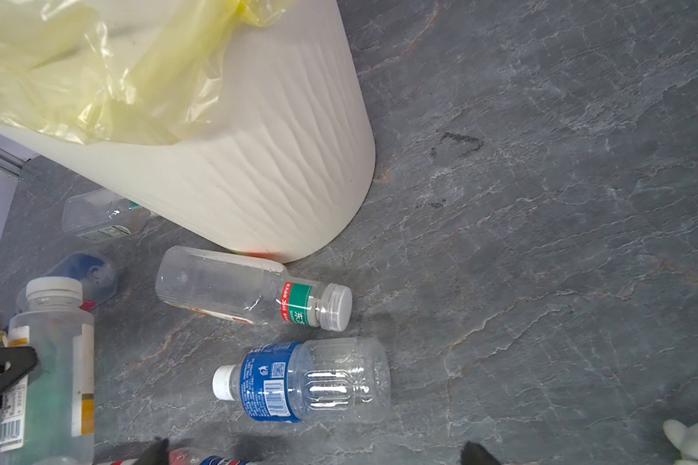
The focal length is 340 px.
[request] If the image is turned a quarter turn clockwise, does the orange-and-white label near (84, 380) end up lower or higher than the white cap near (224, 383)?
[reply] Higher.
[request] Was the camera aimed too far left to have the orange-and-white label near (84, 380) centred?
[reply] No.
[request] If someone accidentally deleted half the image and the white cap near (224, 383) survived, which half went, left or right?
[reply] Right.
